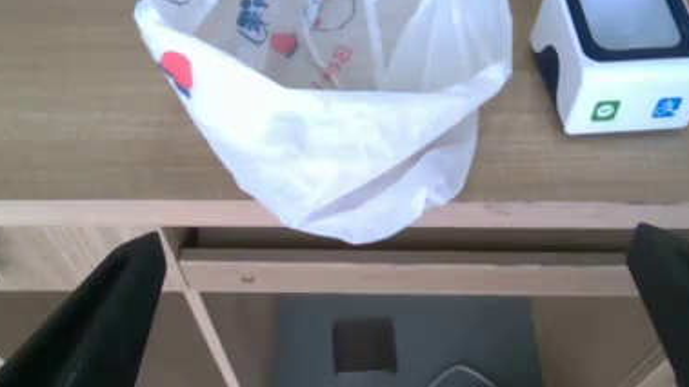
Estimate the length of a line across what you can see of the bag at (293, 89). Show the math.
Physical size ≈ 22.1 cm
Endpoints: (177, 89), (499, 89)
Apparent size = 499 - 177 = 322 px
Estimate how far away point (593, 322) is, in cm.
85.8
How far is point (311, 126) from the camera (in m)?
0.349
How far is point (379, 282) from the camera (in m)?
0.540
